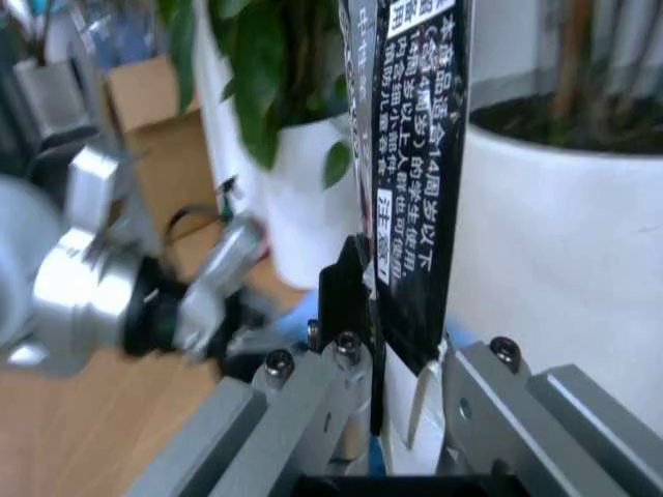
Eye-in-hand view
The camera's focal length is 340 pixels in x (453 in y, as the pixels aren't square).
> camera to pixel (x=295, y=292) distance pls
110.7 centimeters.
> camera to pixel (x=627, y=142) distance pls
42.7 centimeters.
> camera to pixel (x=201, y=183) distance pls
150.2 centimeters.
